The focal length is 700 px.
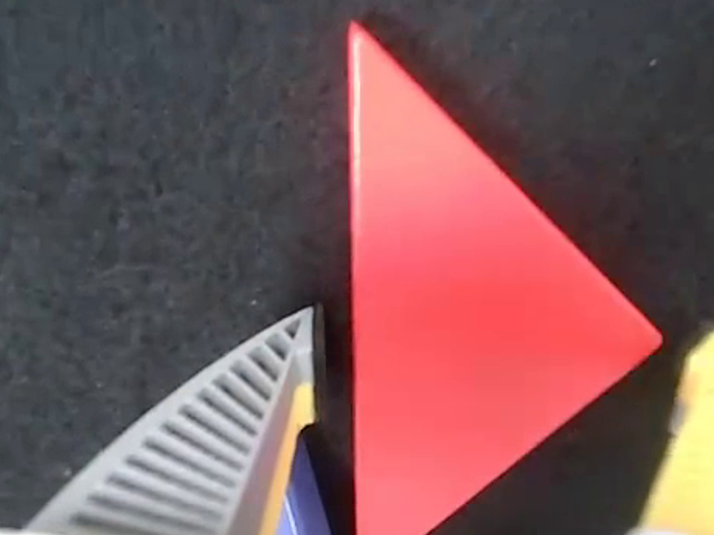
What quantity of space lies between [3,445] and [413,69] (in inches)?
3.76

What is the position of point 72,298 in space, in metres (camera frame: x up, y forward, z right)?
(-0.005, 0.116, -0.046)

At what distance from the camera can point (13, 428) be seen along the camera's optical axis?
4.91 inches

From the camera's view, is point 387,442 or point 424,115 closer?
point 424,115

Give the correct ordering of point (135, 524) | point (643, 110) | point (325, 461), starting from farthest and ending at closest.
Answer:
point (325, 461) > point (643, 110) > point (135, 524)

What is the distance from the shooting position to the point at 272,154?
0.11 m

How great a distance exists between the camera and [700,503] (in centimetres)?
8.4

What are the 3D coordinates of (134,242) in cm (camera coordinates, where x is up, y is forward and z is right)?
(0.4, 11.2, -3.5)

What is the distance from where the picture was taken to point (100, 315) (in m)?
0.12

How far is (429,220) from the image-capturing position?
0.11m

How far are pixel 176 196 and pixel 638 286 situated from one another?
7.8 cm

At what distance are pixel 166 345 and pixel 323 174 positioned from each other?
0.04 metres

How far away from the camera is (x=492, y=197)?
0.11 m

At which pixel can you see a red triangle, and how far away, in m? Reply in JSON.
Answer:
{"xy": [446, 276], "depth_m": 0.111}

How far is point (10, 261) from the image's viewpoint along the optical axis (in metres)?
0.11

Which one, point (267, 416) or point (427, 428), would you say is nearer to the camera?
point (267, 416)

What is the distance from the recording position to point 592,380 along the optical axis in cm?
12.0
